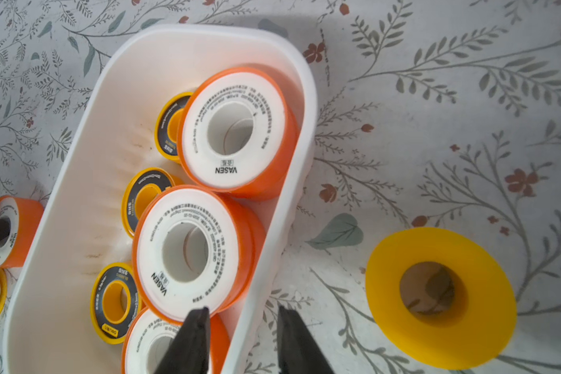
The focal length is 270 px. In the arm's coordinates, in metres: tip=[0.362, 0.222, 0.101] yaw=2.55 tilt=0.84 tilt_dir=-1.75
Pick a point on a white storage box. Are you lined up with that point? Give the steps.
White storage box: pixel (61, 367)
Going straight down, the gripper lands at: (298, 296)
Gap right in the image ≈ -0.161 m
Gap up in the image ≈ -0.048 m
Image right, in the arm's axes = (cos(yaw), sin(yaw)) = (cos(2.55), sin(2.55)) = (-0.830, 0.558)
Image up, in the arm's axes = (-sin(yaw), cos(yaw)) = (-0.558, -0.830)
Move = gap right × image right + gap up × image up = -0.161 × (-0.830, 0.558) + (-0.048) × (-0.558, -0.830) = (0.160, -0.050) m
Target = tip + move = (0.362, 0.222) + (0.160, -0.050) = (0.522, 0.172) m
Distance to move = √(0.160² + (-0.050)²) = 0.168 m
Lined up (within 0.02 m)? 0.168 ≥ 0.02, so no
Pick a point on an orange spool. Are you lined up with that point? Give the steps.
Orange spool: pixel (238, 112)
Going straight down, the gripper lands at: (298, 296)
Gap right in the image ≈ -0.021 m
Gap up in the image ≈ 0.103 m
Image right, in the arm's axes = (cos(yaw), sin(yaw)) = (cos(2.55), sin(2.55)) = (-0.830, 0.558)
Image up, in the arm's axes = (-sin(yaw), cos(yaw)) = (-0.558, -0.830)
Move = gap right × image right + gap up × image up = -0.021 × (-0.830, 0.558) + 0.103 × (-0.558, -0.830) = (-0.040, -0.097) m
Target = tip + move = (0.362, 0.222) + (-0.040, -0.097) = (0.322, 0.125) m
Distance to move = √((-0.040)² + (-0.097)²) = 0.105 m
Lined up (within 0.02 m)? 0.105 ≥ 0.02, so no
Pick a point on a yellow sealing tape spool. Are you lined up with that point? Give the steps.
Yellow sealing tape spool: pixel (455, 339)
Going straight down, the gripper lands at: (298, 296)
Gap right in the image ≈ 0.075 m
Gap up in the image ≈ -0.008 m
Image right, in the arm's axes = (cos(yaw), sin(yaw)) = (cos(2.55), sin(2.55)) = (-0.830, 0.558)
Image up, in the arm's axes = (-sin(yaw), cos(yaw)) = (-0.558, -0.830)
Move = gap right × image right + gap up × image up = 0.075 × (-0.830, 0.558) + (-0.008) × (-0.558, -0.830) = (-0.058, 0.048) m
Target = tip + move = (0.362, 0.222) + (-0.058, 0.048) = (0.304, 0.270) m
Distance to move = √((-0.058)² + 0.048²) = 0.075 m
Lined up (within 0.02 m)? 0.075 ≥ 0.02, so no
